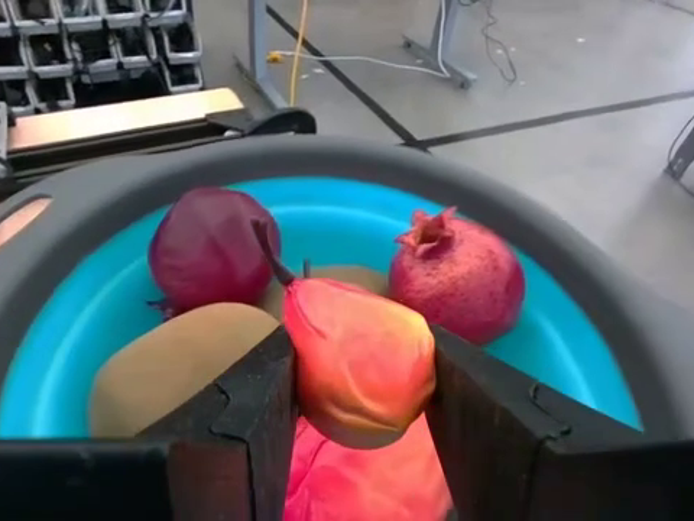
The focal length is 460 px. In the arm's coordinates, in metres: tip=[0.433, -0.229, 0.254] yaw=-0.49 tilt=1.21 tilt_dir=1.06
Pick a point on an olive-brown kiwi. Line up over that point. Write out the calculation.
Olive-brown kiwi: pixel (172, 375)
Going straight down, the gripper lands at: (354, 339)
Error right in the picture ≈ -0.048 m
Error up in the picture ≈ 0.004 m
Picture right, in the arm's axes = (cos(yaw), sin(yaw)) = (cos(-0.49), sin(-0.49)) = (0.882, -0.471)
Picture up, in the arm's axes = (-sin(yaw), cos(yaw)) = (0.471, 0.882)
Move = error right × picture right + error up × picture up = -0.048 × (0.882, -0.471) + 0.004 × (0.471, 0.882) = (-0.040, 0.026) m
New position = tip + move = (0.433, -0.229) + (-0.040, 0.026) = (0.393, -0.203) m
Distance to move = √((-0.040)² + 0.026²) = 0.048 m
Lined up to begin with (within 0.02 m)? 0.048 ≥ 0.02, so no
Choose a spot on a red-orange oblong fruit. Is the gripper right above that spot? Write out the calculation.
Red-orange oblong fruit: pixel (357, 355)
Going straight down, the gripper lands at: (354, 339)
Error right in the picture ≈ -0.003 m
Error up in the picture ≈ -0.016 m
Picture right, in the arm's axes = (cos(yaw), sin(yaw)) = (cos(-0.49), sin(-0.49)) = (0.882, -0.471)
Picture up, in the arm's axes = (-sin(yaw), cos(yaw)) = (0.471, 0.882)
Move = error right × picture right + error up × picture up = -0.003 × (0.882, -0.471) + (-0.016) × (0.471, 0.882) = (-0.010, -0.013) m
New position = tip + move = (0.433, -0.229) + (-0.010, -0.013) = (0.423, -0.242) m
Distance to move = √((-0.010)² + (-0.013)²) = 0.016 m
Lined up (within 0.02 m)? 0.016 < 0.02, so yes
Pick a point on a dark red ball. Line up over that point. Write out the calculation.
Dark red ball: pixel (207, 248)
Going straight down, the gripper lands at: (354, 339)
Error right in the picture ≈ -0.044 m
Error up in the picture ≈ 0.046 m
Picture right, in the arm's axes = (cos(yaw), sin(yaw)) = (cos(-0.49), sin(-0.49)) = (0.882, -0.471)
Picture up, in the arm's axes = (-sin(yaw), cos(yaw)) = (0.471, 0.882)
Move = error right × picture right + error up × picture up = -0.044 × (0.882, -0.471) + 0.046 × (0.471, 0.882) = (-0.017, 0.061) m
New position = tip + move = (0.433, -0.229) + (-0.017, 0.061) = (0.416, -0.168) m
Distance to move = √((-0.017)² + 0.061²) = 0.063 m
Lined up to begin with (within 0.02 m)? 0.063 ≥ 0.02, so no
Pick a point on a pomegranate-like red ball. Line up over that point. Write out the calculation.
Pomegranate-like red ball: pixel (454, 274)
Going straight down, the gripper lands at: (354, 339)
Error right in the picture ≈ 0.037 m
Error up in the picture ≈ 0.040 m
Picture right, in the arm's axes = (cos(yaw), sin(yaw)) = (cos(-0.49), sin(-0.49)) = (0.882, -0.471)
Picture up, in the arm's axes = (-sin(yaw), cos(yaw)) = (0.471, 0.882)
Move = error right × picture right + error up × picture up = 0.037 × (0.882, -0.471) + 0.040 × (0.471, 0.882) = (0.051, 0.018) m
New position = tip + move = (0.433, -0.229) + (0.051, 0.018) = (0.484, -0.211) m
Distance to move = √(0.051² + 0.018²) = 0.054 m
Lined up to begin with (within 0.02 m)? 0.054 ≥ 0.02, so no
